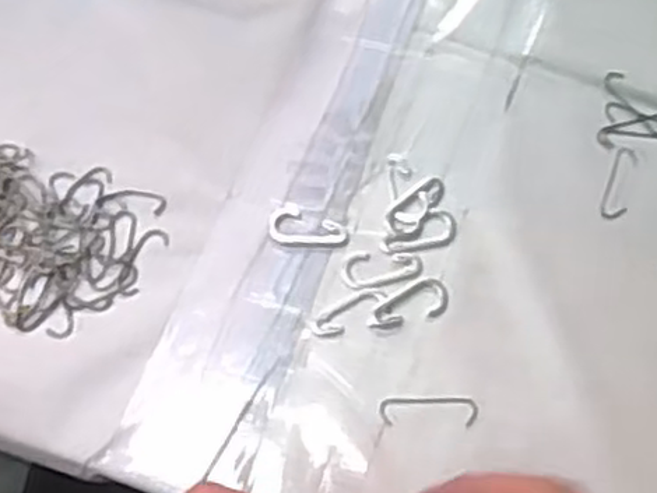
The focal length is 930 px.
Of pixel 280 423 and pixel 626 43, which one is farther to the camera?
pixel 626 43

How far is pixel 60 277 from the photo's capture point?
0.430 meters

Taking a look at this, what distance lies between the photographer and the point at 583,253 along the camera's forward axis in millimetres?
431

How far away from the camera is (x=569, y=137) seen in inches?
17.91

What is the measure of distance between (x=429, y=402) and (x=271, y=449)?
7.2 centimetres

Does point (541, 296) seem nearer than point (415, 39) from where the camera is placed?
Yes

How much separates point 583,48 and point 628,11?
34 millimetres

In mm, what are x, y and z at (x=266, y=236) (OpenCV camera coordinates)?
(-29, -5, 434)

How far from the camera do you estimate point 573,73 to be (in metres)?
0.466

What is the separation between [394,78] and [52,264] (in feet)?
0.617

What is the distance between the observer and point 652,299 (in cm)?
42.2

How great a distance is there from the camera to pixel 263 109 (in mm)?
463

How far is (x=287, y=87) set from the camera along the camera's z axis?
0.467 meters

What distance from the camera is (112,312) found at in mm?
424

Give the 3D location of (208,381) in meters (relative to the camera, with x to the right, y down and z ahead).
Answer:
(-0.053, 0.060, 0.413)

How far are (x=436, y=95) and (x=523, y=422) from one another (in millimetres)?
168

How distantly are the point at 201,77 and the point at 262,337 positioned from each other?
0.462 feet

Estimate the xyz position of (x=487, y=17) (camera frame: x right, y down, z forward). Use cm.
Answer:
(8.2, -11.9, 48.0)

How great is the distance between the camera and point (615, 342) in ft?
1.355

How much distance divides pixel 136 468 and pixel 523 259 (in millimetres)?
197

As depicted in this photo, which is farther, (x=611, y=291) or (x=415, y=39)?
(x=415, y=39)
